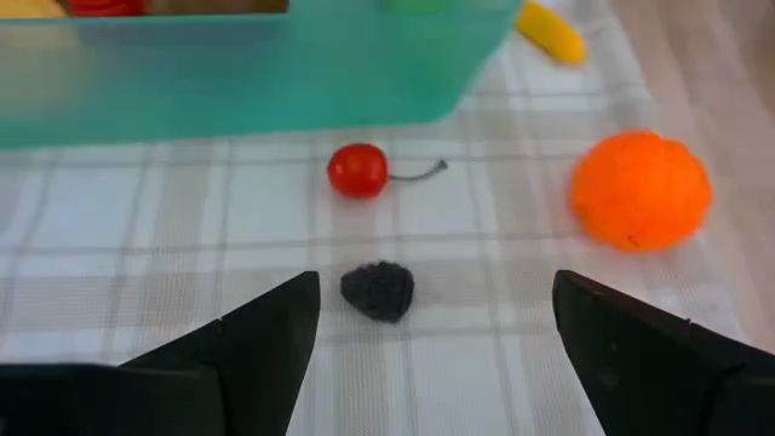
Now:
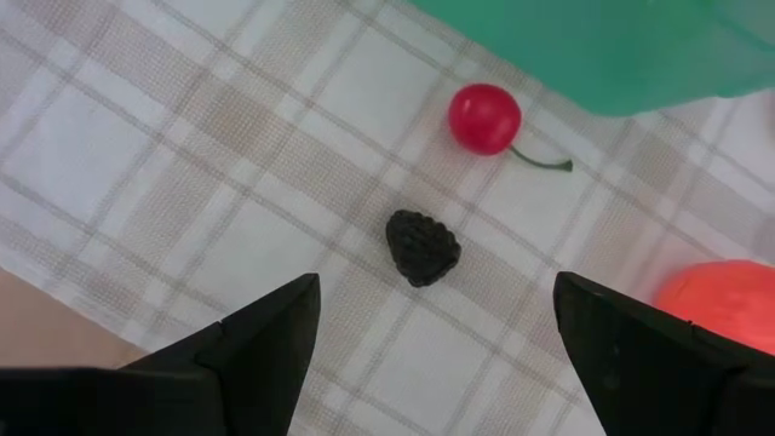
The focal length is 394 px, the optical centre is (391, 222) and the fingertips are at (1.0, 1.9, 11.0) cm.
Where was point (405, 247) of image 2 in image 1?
[366, 296]
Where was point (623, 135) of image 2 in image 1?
[462, 122]
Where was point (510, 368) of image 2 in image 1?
[518, 336]
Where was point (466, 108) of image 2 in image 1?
[340, 171]
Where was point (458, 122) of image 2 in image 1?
[342, 185]
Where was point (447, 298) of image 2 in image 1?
[428, 316]
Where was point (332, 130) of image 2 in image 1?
[252, 254]
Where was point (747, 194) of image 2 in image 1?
[568, 106]
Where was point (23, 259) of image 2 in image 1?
out of view
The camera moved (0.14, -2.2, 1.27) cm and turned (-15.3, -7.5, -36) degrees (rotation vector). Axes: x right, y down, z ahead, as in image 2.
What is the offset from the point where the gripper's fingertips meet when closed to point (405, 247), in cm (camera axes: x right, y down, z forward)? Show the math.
Match in image 1: (366, 296)
Lens distortion: small
Without the rotation = (366, 296) rotated by (15.3, 7.5, 36) degrees = (408, 184)
Shift in y = 184 - 247 = -63 px
Pixels from centre = 184 - 222 = -38 px
Depth = (focal length * move down - pixels from centre * move ahead) / shift = (394 * (-2.2) - (-38) * 1.27) / (-63) = (-866.8 - (-48.26)) / (-63) = -818.54 / (-63) = 13.0 cm
Right of the camera = (x - centre x) * depth / focal length = (405 - 391) * 13.0 / 394 = 0.5 cm
Down from the camera = (y - centre y) * depth / focal length = (247 - 222) * 13.0 / 394 = 0.8 cm
Offset = (right, down, depth) - fingertips = (0.5, 0.8, 13.0) - (1.0, 1.9, 11.0) = (-0.5, -1.1, 2.0) cm
Is that point where the fingertips would close? no
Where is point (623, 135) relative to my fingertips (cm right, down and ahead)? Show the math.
Match in image 1: (462, 122)
Lens distortion: small
Without the rotation = (462, 122) rotated by (15.3, 7.5, 36) degrees = (610, 89)
Shift in y = 89 - 135 = -46 px
Pixels from centre = 89 - 222 = -133 px
Depth = (focal length * move down - pixels from centre * move ahead) / shift = (394 * (-2.2) - (-133) * 1.27) / (-46) = (-866.8 - (-168.91)) / (-46) = -697.89 / (-46) = 15.2 cm
Right of the camera ~ 9.1 cm
Down from the camera ~ -3.4 cm
Offset = (right, down, depth) - fingertips = (9.1, -3.4, 15.2) - (1.0, 1.9, 11.0) = (8.1, -5.3, 4.2) cm
Is that point where the fingertips would close? no
